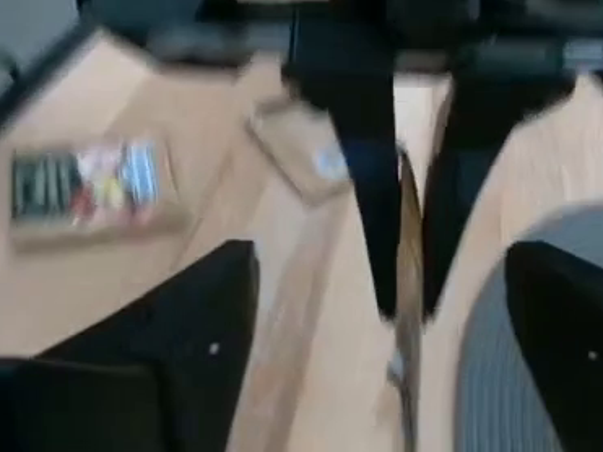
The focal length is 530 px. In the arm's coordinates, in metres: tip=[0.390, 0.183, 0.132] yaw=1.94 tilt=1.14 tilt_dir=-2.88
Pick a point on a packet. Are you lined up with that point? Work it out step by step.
Packet: at (408, 257)
Going straight down, the gripper lands at: (281, 447)
Offset right in the picture ≈ 0.018 m
Offset up in the picture ≈ 0.019 m
Picture right, in the arm's axes = (cos(yaw), sin(yaw)) = (cos(1.94), sin(1.94)) = (-0.361, 0.933)
Picture up, in the arm's axes = (-sin(yaw), cos(yaw)) = (-0.933, -0.361)
Move = offset right · picture right + offset up · picture up = 0.018 · (-0.361, 0.933) + 0.019 · (-0.933, -0.361) = (-0.024, 0.010) m
Goal = tip + move = (0.390, 0.183) + (-0.024, 0.010) = (0.366, 0.193) m
Distance to move = √((-0.024)² + 0.010²) = 0.026 m
Lined up (within 0.02 m)? 0.026 ≥ 0.02, so no
